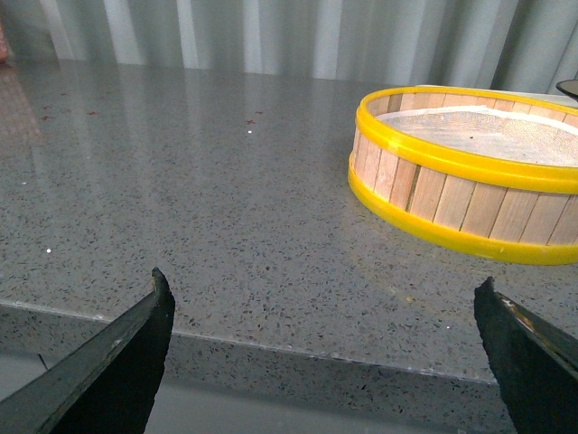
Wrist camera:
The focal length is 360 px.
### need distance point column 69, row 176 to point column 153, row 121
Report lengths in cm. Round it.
17 cm.

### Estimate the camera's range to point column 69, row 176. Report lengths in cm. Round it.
32 cm.

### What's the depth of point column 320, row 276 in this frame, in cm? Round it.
22 cm.

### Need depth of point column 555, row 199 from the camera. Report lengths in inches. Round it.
8 in.

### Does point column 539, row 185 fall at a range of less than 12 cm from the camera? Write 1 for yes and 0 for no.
0

